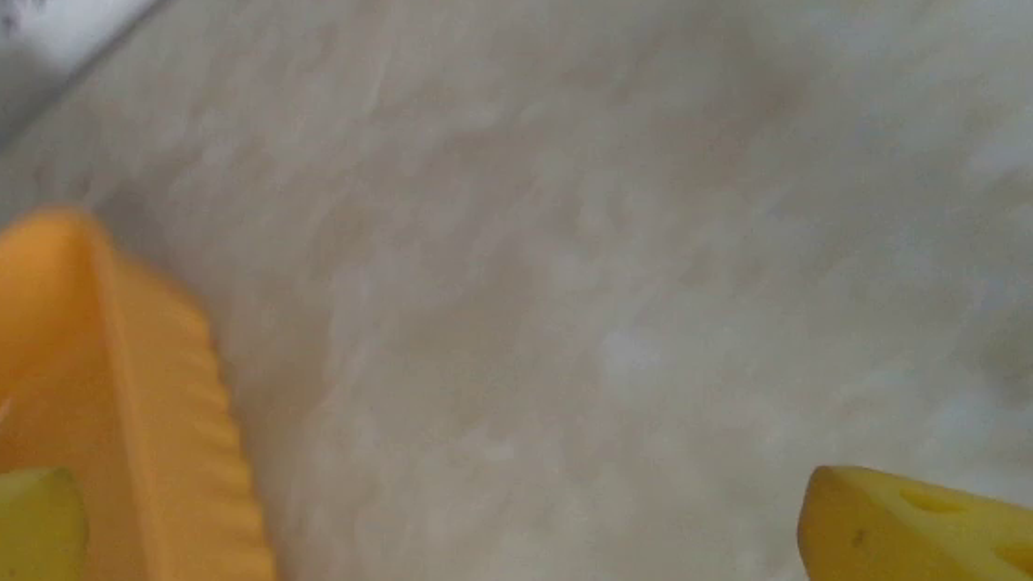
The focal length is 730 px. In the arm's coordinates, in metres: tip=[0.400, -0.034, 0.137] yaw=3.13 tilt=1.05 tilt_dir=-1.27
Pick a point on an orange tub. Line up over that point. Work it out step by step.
Orange tub: pixel (13, 370)
Where the gripper would land: (667, 572)
Gap right in the image ~ -0.261 m
Gap up in the image ~ 0.088 m
Image right, in the arm's axes = (cos(yaw), sin(yaw)) = (cos(3.13), sin(3.13)) = (-1.000, 0.012)
Image up, in the arm's axes = (-sin(yaw), cos(yaw)) = (-0.012, -1.000)
Move = gap right * image right + gap up * image up = -0.261 * (-1.000, 0.012) + 0.088 * (-0.012, -1.000) = (0.260, -0.091) m
New position = tip + move = (0.400, -0.034) + (0.260, -0.091) = (0.660, -0.125) m
Distance to move = sqrt(0.260**2 + (-0.091)**2) = 0.275 m
Lined up already (within 0.02 m)? 0.275 >= 0.02, so no
